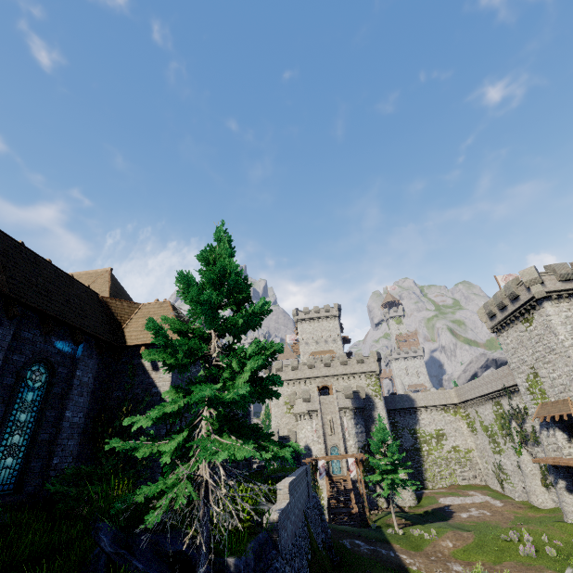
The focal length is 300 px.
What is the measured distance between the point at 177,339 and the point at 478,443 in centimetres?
6194

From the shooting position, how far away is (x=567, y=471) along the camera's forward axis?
94.3 feet

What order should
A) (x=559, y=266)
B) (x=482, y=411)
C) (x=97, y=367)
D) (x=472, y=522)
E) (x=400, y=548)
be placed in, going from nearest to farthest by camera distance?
(x=97, y=367) → (x=400, y=548) → (x=559, y=266) → (x=472, y=522) → (x=482, y=411)

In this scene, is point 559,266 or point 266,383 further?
point 559,266

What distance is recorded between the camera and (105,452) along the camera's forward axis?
11.6 m

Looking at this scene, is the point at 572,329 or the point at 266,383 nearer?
the point at 266,383

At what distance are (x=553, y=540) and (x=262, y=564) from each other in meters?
32.1

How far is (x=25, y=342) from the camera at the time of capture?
988cm

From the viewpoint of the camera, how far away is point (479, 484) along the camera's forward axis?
1946 inches

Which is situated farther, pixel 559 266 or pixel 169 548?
pixel 559 266

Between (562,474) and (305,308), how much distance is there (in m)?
50.2

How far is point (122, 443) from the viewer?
7331 millimetres

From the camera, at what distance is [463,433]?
177ft

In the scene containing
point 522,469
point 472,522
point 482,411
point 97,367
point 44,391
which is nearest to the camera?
point 44,391

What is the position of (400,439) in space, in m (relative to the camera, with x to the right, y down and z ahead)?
(21.24, 28.62, 54.95)

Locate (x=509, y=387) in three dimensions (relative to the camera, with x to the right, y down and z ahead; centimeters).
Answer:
(3028, 1373, 3984)

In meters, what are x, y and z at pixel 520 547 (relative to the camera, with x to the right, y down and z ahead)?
(18.92, 21.13, 23.55)

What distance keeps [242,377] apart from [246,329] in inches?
65.4

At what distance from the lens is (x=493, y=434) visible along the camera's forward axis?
45870 mm

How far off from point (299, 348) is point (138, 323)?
194ft

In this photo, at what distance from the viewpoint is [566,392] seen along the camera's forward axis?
27483 mm

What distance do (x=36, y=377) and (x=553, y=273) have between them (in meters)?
40.4

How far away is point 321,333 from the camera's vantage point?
69179mm
